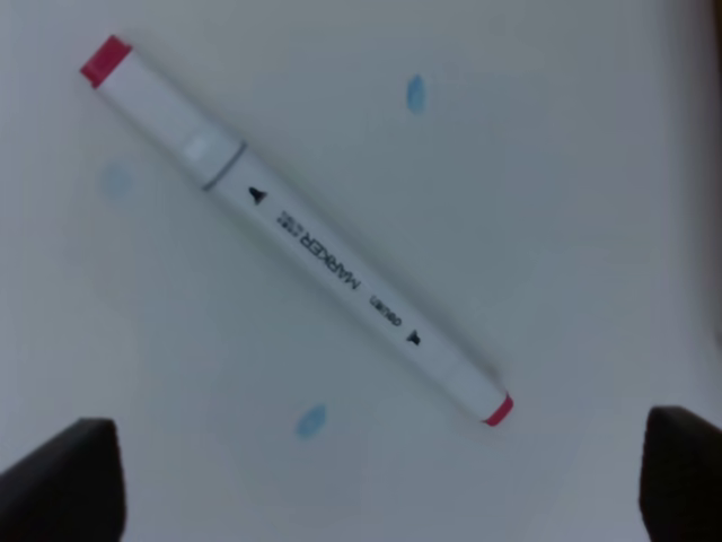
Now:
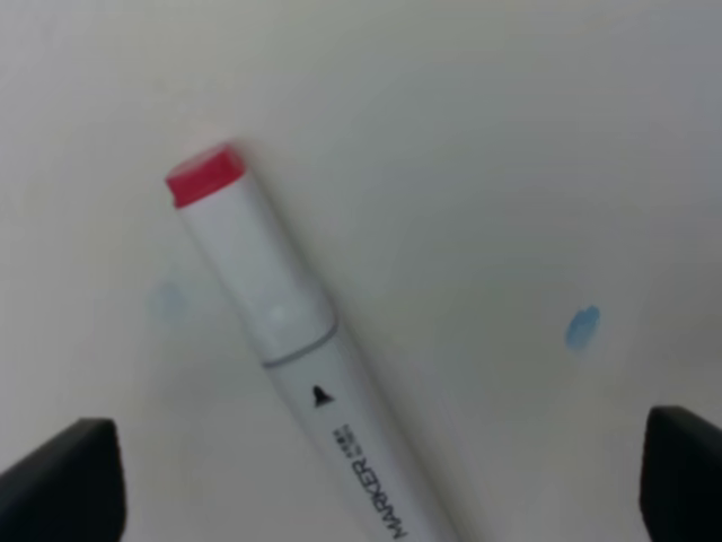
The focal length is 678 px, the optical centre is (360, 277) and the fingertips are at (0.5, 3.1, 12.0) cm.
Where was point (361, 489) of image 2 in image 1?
[313, 257]
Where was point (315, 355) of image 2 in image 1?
[238, 164]
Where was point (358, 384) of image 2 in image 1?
[279, 178]
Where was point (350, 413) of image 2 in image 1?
[283, 202]
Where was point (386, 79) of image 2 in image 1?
out of view
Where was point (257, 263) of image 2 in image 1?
[167, 110]
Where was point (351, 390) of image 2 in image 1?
[277, 185]
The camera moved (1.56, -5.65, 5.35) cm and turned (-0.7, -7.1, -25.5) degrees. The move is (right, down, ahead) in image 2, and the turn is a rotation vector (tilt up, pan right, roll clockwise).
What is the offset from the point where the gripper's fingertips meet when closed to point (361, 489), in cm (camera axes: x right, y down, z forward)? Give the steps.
Match in image 1: (313, 257)
Lens distortion: small
Without the rotation = (313, 257) rotated by (0.7, 7.1, 25.5) degrees = (409, 249)
Shift in y = 249 − 489 = -240 px
Pixels from centre = 249 − 277 = -28 px
Depth = (focal length × move down − pixels from centre × move ahead) ÷ shift = (678 × (-5.65) − (-28) × 5.35) ÷ (-240) = (-3830.7 − (-149.8)) ÷ (-240) = -3680.9 ÷ (-240) = 15.3 cm
Right of the camera = (x − centre x) × depth ÷ focal length = (361 − 360) × 15.3 ÷ 678 = 0.0 cm
Down from the camera = (y − centre y) × depth ÷ focal length = (489 − 277) × 15.3 ÷ 678 = 4.8 cm
From the fingertips = (right, down, depth) − fingertips = (0.0, 4.8, 15.3) − (0.5, 3.1, 12.0) = (-0.5, 1.7, 3.3) cm
Is that point where the fingertips would close? no
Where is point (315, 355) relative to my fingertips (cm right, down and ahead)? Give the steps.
Match in image 1: (238, 164)
Lens distortion: small
Without the rotation = (238, 164) rotated by (0.7, 7.1, 25.5) degrees = (382, 134)
Shift in y = 134 − 355 = -221 px
Pixels from centre = 134 − 277 = -143 px
Depth = (focal length × move down − pixels from centre × move ahead) ÷ shift = (678 × (-5.65) − (-143) × 5.35) ÷ (-221) = (-3830.7 − (-765.05)) ÷ (-221) = -3065.65 ÷ (-221) = 13.9 cm
Right of the camera = (x − centre x) × depth ÷ focal length = (315 − 360) × 13.9 ÷ 678 = -0.9 cm
Down from the camera = (y − centre y) × depth ÷ focal length = (355 − 277) × 13.9 ÷ 678 = 1.6 cm
From the fingertips = (right, down, depth) − fingertips = (-0.9, 1.6, 13.9) − (0.5, 3.1, 12.0) = (-1.4, -1.5, 1.9) cm
Is that point where the fingertips would close? no
